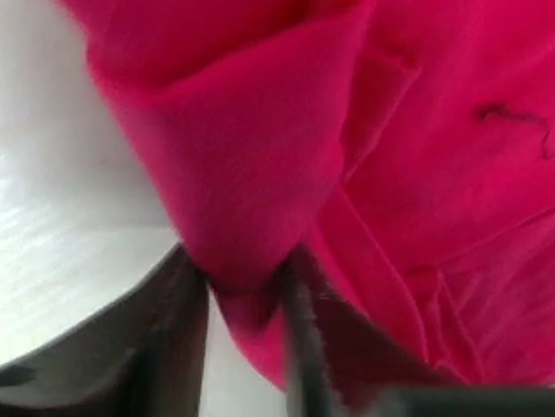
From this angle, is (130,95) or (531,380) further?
(531,380)

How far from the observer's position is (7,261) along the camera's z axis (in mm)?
150

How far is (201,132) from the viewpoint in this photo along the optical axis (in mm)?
123

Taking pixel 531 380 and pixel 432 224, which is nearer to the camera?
pixel 432 224

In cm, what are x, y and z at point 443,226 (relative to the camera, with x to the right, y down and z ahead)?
(4.4, 0.5, 18.5)

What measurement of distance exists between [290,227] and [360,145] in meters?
0.028

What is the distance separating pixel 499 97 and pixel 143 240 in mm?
90

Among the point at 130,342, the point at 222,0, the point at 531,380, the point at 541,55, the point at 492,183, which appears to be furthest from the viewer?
the point at 531,380

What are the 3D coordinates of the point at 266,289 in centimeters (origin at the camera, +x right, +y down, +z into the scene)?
(-0.2, 1.7, 14.5)

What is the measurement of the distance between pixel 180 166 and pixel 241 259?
23mm

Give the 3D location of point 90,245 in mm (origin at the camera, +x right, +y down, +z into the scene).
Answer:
(-42, 8, 156)

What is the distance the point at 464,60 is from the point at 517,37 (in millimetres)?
13

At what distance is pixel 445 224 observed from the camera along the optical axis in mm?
185

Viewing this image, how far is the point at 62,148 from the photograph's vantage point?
0.446 feet

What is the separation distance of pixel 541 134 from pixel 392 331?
0.102 metres

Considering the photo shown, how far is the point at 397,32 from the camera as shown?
0.450 feet

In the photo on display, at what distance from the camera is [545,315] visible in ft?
0.774

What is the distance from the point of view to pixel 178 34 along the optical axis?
0.391 ft

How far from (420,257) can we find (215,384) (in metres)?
0.072

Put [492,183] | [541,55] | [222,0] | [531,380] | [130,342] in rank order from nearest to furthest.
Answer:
[130,342] < [222,0] < [541,55] < [492,183] < [531,380]

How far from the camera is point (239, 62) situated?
0.121 metres

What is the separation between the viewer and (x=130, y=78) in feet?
0.401
